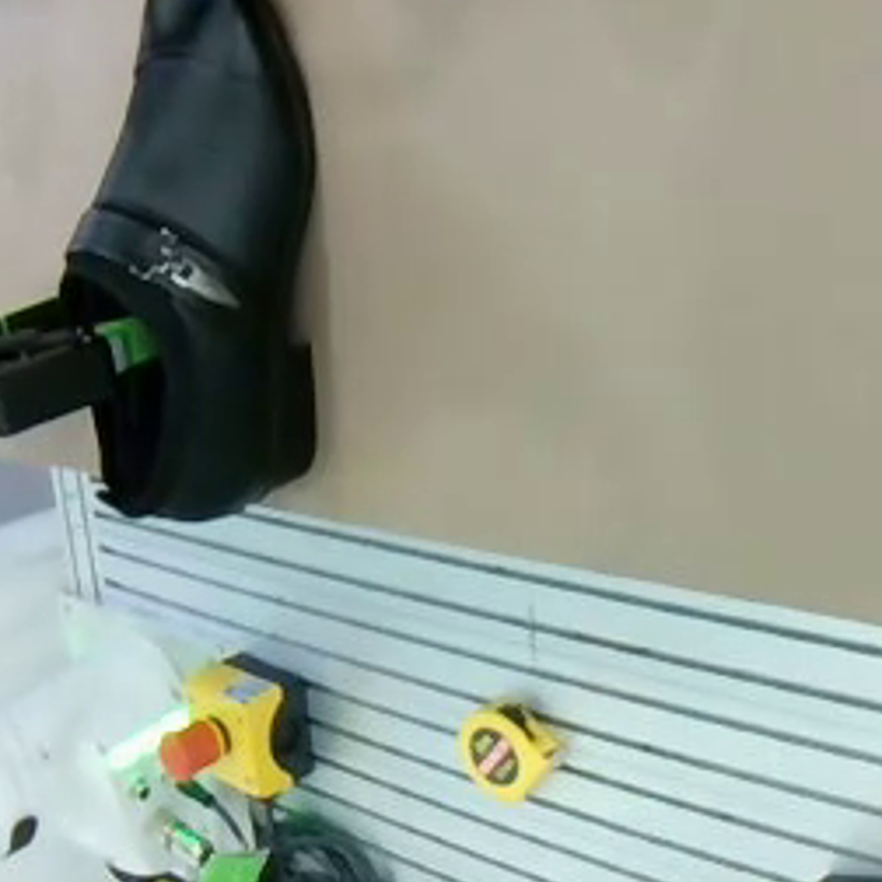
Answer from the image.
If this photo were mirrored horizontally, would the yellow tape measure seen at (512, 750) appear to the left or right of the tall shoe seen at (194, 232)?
left
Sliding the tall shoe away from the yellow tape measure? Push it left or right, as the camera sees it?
left
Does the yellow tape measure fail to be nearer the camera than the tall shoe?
yes
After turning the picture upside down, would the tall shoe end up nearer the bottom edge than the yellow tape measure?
yes
